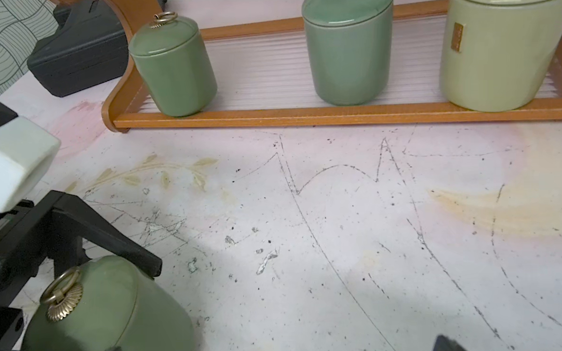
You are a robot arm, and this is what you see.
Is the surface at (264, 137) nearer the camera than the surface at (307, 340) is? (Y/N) N
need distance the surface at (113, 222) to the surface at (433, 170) about 31.4 cm
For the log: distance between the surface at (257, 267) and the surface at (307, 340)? about 6.7 cm
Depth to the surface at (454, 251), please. about 23.7 cm
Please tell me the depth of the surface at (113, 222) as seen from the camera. about 32.7 cm
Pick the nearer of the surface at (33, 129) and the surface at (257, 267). the surface at (33, 129)
